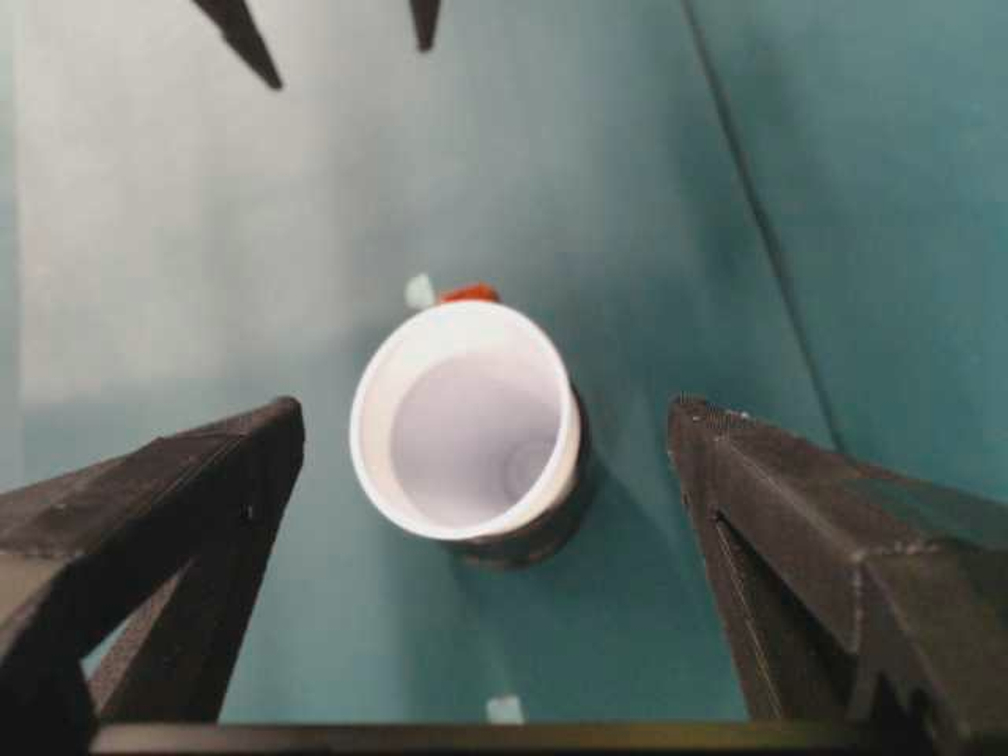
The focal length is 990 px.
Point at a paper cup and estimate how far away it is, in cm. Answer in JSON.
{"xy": [466, 413], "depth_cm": 37.6}
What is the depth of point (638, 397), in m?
0.414
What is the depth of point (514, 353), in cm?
34.8
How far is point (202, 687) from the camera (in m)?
0.099
